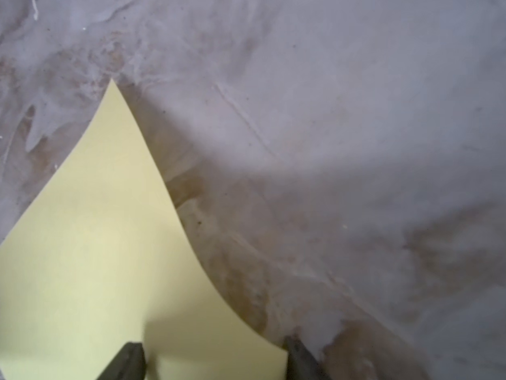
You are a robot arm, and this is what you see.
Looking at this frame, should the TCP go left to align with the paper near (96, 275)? Yes.
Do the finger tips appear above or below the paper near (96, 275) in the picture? Below.
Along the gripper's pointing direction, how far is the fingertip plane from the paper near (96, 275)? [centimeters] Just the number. 3.2
